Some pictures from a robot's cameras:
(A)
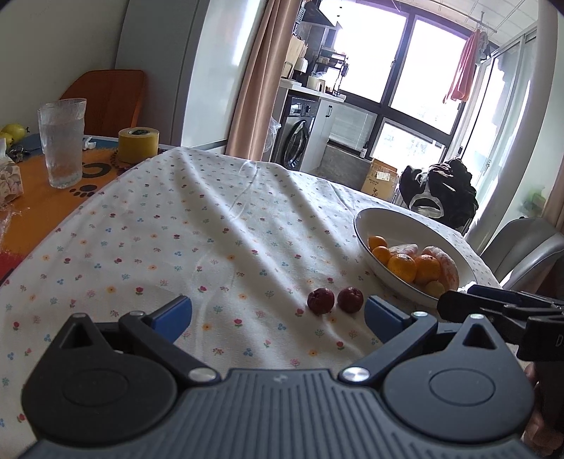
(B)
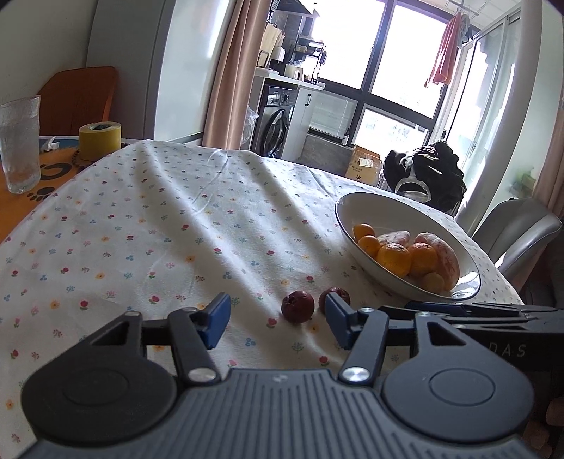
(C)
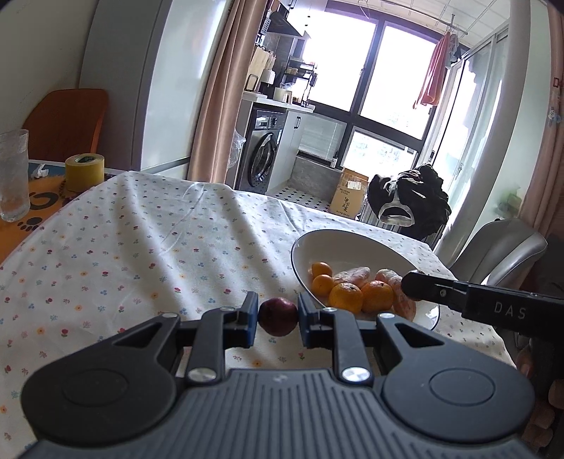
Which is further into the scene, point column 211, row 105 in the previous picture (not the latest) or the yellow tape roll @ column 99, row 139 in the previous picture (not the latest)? point column 211, row 105 in the previous picture (not the latest)
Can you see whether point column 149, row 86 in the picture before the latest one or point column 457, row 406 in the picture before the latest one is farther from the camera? point column 149, row 86 in the picture before the latest one
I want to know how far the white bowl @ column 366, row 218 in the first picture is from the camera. 36.3 cm
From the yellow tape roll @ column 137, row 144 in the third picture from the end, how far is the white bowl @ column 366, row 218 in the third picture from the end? 39.7 cm
